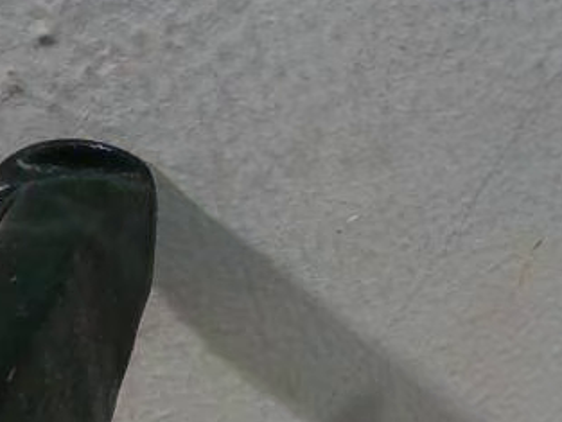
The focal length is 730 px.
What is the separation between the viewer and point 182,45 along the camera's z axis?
3.70 inches

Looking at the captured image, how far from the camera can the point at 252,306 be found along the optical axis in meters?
0.128

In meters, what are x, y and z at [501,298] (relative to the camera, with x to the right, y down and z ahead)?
(0.044, 0.017, 0.143)

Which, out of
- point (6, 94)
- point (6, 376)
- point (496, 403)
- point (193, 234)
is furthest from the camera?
point (496, 403)

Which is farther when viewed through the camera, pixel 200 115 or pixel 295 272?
pixel 295 272

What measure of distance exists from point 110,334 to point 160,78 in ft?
0.108

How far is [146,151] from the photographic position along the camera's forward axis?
10.3 centimetres

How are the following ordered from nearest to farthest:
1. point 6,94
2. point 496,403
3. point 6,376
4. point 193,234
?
point 6,376 < point 6,94 < point 193,234 < point 496,403

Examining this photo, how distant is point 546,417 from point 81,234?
137mm

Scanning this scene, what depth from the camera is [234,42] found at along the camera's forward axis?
0.312 feet

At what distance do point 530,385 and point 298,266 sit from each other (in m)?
0.074

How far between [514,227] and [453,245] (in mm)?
12

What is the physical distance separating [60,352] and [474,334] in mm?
101

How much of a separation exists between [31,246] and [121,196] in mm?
21

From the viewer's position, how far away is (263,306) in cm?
12.9

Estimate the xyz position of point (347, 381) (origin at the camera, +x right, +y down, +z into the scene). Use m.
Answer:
(0.014, 0.034, 0.149)

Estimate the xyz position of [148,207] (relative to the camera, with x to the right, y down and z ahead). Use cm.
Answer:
(-1.8, -0.1, 10.3)

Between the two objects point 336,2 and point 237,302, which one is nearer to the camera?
point 336,2

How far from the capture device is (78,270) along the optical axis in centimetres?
7.5

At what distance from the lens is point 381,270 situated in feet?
0.427

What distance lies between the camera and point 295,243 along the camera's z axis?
12.1 cm

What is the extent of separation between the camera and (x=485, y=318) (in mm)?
147

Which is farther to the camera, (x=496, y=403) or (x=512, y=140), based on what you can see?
(x=496, y=403)
